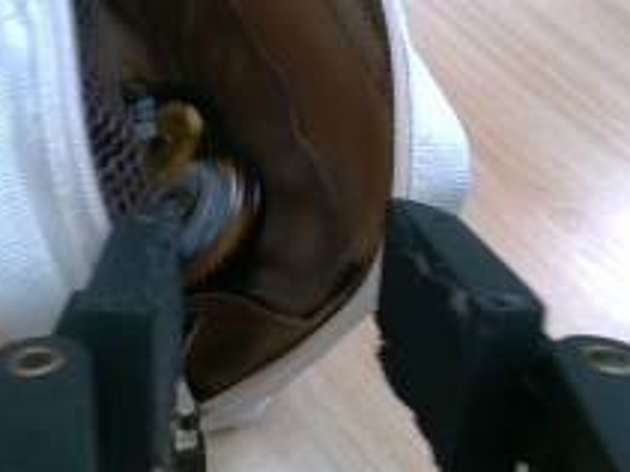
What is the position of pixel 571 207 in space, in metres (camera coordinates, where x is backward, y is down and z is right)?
(-0.269, -0.011, 0.099)

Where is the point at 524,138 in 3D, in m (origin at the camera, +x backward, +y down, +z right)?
(-0.284, -0.041, 0.086)

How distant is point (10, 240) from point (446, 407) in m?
0.07

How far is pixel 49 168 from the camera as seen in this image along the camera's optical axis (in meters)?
0.09

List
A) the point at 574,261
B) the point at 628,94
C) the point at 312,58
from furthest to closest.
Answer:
1. the point at 628,94
2. the point at 574,261
3. the point at 312,58

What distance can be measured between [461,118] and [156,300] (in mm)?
228

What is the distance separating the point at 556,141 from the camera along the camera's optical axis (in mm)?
289

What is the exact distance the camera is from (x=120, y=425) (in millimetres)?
73

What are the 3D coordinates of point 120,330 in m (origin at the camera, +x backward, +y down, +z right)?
(-0.070, 0.010, -0.022)

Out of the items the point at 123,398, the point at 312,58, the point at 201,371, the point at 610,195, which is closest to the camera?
the point at 123,398

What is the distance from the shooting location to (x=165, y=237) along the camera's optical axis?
3.44 inches

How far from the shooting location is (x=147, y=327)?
0.07 m

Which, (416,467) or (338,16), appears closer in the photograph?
(338,16)

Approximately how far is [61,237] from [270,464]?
11.1cm

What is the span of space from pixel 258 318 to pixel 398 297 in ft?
0.16

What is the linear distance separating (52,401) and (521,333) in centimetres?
5.1

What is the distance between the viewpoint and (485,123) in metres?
0.28

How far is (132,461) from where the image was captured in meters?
0.07

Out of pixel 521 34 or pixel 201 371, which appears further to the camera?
pixel 521 34

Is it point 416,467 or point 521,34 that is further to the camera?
point 521,34

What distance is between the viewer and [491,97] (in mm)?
293

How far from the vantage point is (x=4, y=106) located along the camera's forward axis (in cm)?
9.2

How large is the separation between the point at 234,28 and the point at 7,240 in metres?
0.12
